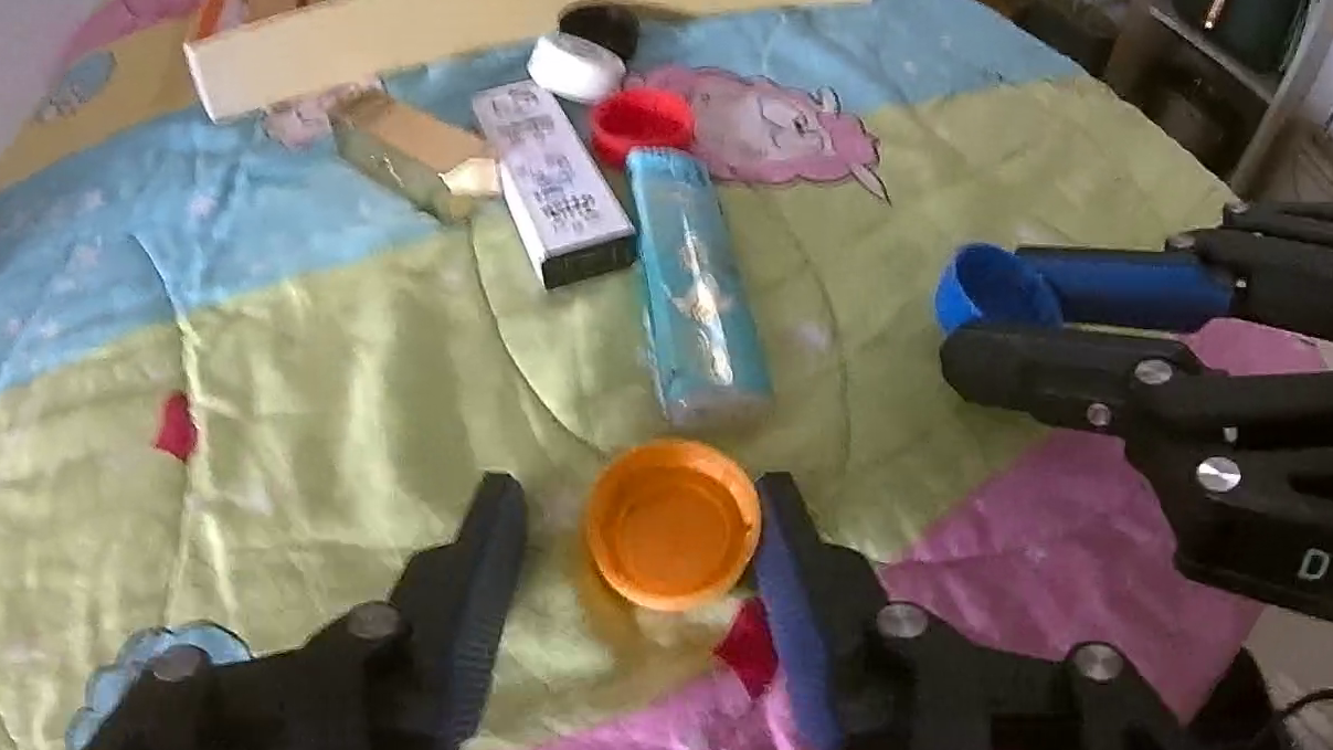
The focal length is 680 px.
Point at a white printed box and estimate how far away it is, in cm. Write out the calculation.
Location: (561, 186)
Opposite edges: (503, 199), (595, 162)
Size in the image = √((595 - 503)² + (199 - 162)²) = 99 px
Real size ≈ 2.6 cm
Depth = focal length · real size / size in the image = 680 · 2.6 / 99 = 17.9 cm
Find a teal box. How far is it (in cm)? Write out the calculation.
Location: (699, 297)
Opposite edges: (643, 296), (741, 276)
Size in the image = √((741 - 643)² + (296 - 276)²) = 100 px
Real size ≈ 2.3 cm
Depth = focal length · real size / size in the image = 680 · 2.3 / 100 = 15.6 cm
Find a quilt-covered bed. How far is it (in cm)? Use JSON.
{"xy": [262, 375], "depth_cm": 13.8}
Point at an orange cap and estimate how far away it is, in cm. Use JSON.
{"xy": [672, 521], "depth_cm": 11.8}
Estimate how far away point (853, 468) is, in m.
0.132
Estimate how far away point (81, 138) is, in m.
0.205
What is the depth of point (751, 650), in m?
0.107
